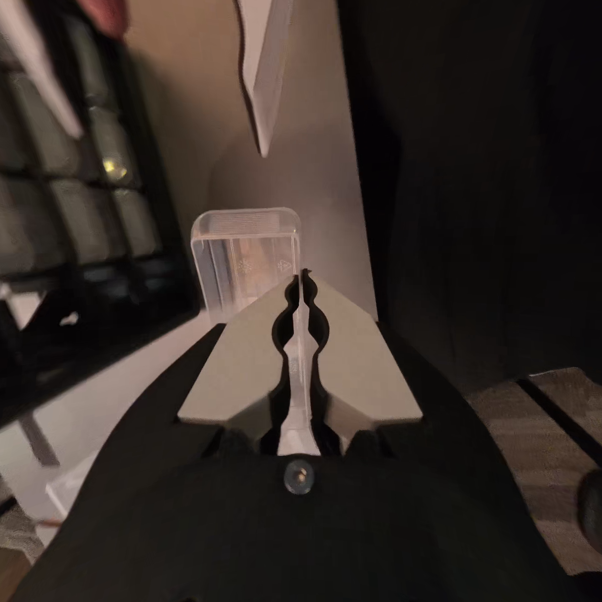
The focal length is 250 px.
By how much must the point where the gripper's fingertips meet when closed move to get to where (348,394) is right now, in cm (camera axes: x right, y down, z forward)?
(1.3, 4.1, -8.3)

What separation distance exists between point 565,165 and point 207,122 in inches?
11.50

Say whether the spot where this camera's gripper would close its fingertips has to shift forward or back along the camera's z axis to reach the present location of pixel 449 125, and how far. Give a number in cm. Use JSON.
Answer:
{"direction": "forward", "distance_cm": 5.0}

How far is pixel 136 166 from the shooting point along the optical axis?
0.780 feet

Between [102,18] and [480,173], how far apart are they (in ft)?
0.824

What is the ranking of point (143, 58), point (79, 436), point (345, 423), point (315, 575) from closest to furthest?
1. point (315, 575)
2. point (345, 423)
3. point (143, 58)
4. point (79, 436)

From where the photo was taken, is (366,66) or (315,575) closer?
(315,575)

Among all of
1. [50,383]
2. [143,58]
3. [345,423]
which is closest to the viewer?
[345,423]

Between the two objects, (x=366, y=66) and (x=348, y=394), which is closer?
(x=348, y=394)

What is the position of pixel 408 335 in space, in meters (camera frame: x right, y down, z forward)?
(0.110, 0.035, 0.258)

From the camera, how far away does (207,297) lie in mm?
172

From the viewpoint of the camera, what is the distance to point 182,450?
0.057m

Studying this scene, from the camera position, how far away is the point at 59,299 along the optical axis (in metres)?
0.169

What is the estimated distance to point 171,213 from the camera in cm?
26.2

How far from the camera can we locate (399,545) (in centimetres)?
4.1

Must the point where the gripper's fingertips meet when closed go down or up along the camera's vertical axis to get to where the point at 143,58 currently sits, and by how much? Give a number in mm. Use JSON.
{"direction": "up", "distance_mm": 208}

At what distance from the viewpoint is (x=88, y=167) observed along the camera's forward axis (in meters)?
0.193

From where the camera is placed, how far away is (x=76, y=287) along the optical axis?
0.177m

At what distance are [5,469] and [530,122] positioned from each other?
36.60 inches

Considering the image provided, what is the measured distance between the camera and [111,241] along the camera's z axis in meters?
0.203

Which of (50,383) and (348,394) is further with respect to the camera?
(50,383)

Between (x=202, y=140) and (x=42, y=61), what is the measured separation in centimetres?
18.1

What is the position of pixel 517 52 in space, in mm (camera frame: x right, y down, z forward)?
(154, -177, 180)

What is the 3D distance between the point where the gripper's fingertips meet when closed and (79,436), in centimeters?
50.6

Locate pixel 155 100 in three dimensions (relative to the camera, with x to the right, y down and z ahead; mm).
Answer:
(-138, -191, 241)

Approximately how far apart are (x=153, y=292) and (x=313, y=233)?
162 mm

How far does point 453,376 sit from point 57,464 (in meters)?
0.656
